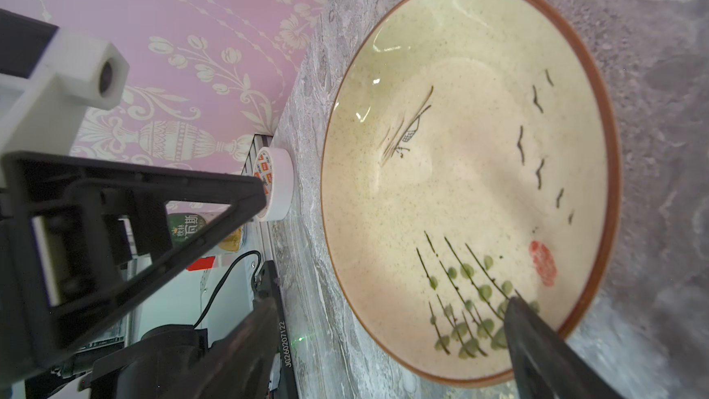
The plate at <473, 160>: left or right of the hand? right
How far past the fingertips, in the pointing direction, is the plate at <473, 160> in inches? 2.5
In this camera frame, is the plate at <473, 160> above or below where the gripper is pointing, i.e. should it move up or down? up
